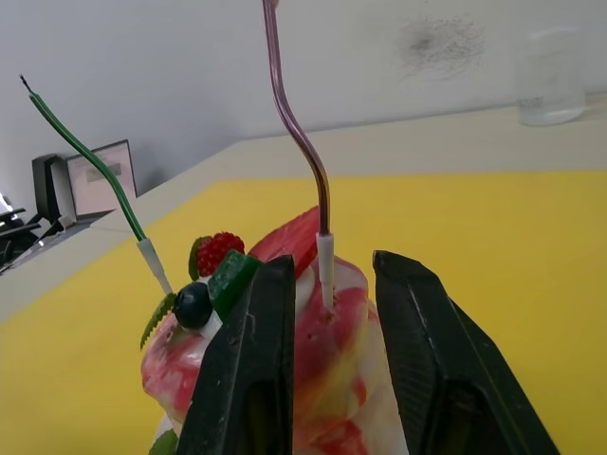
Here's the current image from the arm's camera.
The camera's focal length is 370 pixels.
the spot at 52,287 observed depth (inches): 15
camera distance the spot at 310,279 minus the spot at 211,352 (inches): 2
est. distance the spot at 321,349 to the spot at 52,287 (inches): 16
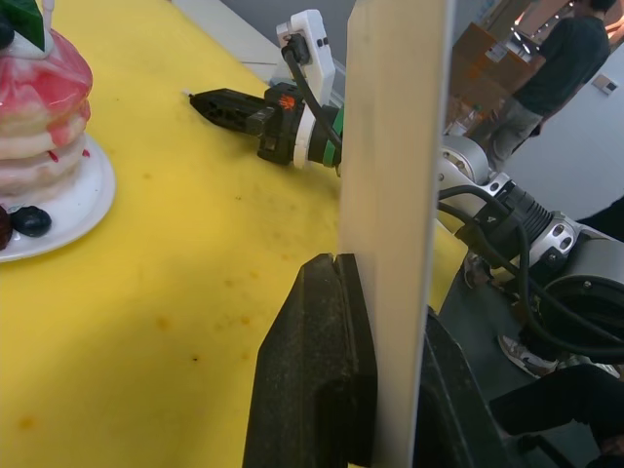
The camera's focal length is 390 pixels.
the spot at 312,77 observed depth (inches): 11
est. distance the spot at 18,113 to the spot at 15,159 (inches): 1
